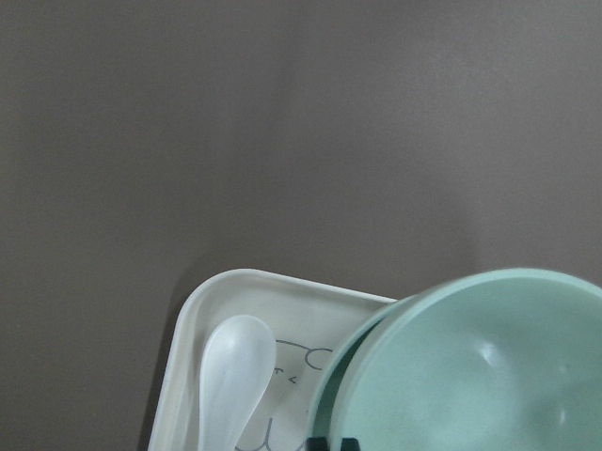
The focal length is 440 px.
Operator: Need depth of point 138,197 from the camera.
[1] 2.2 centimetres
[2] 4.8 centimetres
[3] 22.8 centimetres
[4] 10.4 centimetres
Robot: 3
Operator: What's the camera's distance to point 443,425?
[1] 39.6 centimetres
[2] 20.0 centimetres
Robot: 2
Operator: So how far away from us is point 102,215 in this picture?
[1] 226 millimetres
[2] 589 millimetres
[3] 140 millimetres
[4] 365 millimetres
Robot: 1
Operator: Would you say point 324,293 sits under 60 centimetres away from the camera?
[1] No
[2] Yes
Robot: 2
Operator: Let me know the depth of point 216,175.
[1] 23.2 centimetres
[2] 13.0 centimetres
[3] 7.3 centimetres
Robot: 1
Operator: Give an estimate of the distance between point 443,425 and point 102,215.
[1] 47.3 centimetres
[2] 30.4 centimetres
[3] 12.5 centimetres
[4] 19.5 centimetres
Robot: 4
